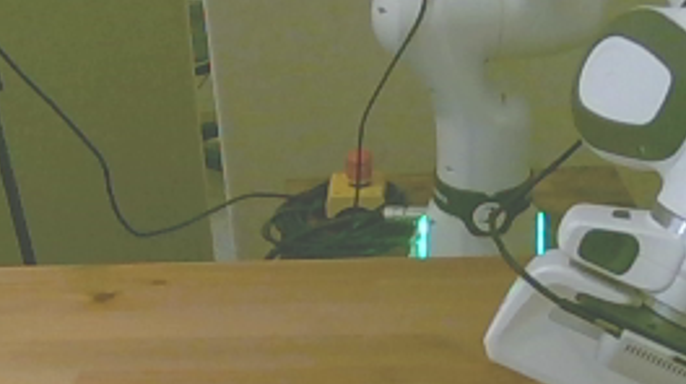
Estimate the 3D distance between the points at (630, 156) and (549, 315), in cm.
10.2
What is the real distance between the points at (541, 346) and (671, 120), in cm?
14.7
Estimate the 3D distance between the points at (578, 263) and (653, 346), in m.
0.070
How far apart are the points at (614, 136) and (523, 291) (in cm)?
10.3
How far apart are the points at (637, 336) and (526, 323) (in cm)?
6.4
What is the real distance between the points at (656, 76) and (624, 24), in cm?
4.5
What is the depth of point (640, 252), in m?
0.550
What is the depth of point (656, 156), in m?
0.559
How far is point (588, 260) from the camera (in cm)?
56.1
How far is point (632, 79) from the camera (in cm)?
56.2
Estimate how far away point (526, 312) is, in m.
0.593
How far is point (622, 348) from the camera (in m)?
0.586
